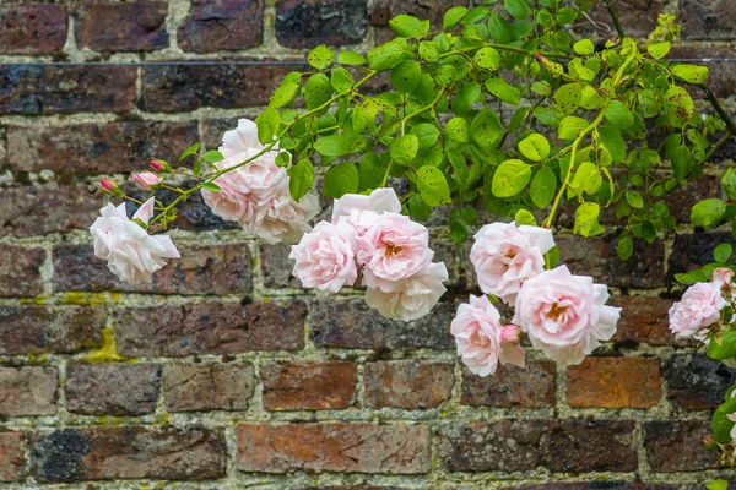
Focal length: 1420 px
[request] What length does the dark weathered brick near (x=168, y=278) have? In centimetres, please.
[reply] 25 cm
[request] I need to know which is nearer the camera, the dark weathered brick near (x=168, y=278) or the pink rose near (x=564, y=315).
[reply] The pink rose
[request] What's the minimum gripper opening that fits around the pink rose near (x=564, y=315)? In centimetres, please.
[reply] 9 cm
